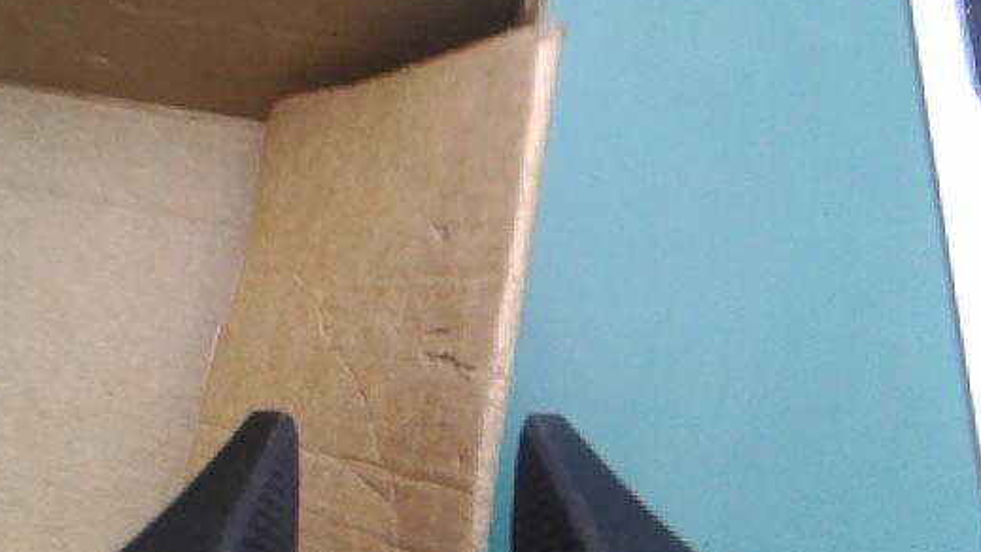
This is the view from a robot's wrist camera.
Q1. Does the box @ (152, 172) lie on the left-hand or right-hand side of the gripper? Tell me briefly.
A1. Left, as far as I can tell.

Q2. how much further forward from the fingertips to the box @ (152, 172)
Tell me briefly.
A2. Approximately 6.8 inches.

